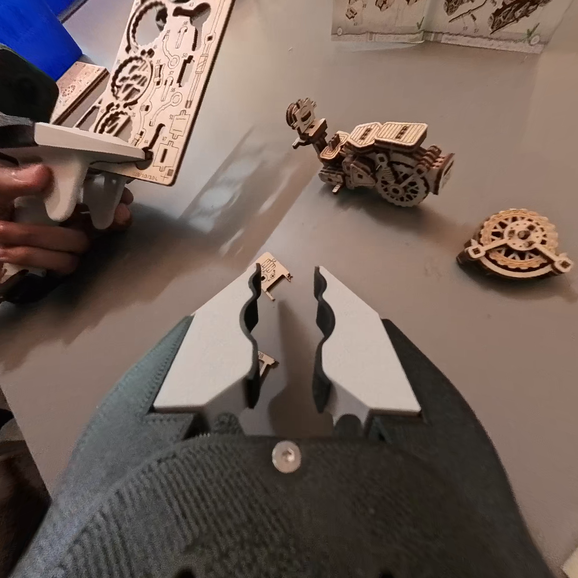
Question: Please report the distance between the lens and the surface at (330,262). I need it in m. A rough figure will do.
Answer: 0.17m

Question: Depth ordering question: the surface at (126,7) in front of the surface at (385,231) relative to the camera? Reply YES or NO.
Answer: NO

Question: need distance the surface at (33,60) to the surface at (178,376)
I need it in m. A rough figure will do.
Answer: 0.59m

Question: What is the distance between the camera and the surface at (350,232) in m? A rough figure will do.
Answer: 0.17m

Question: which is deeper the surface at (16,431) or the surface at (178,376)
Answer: the surface at (16,431)

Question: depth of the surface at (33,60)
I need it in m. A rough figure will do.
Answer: 0.36m

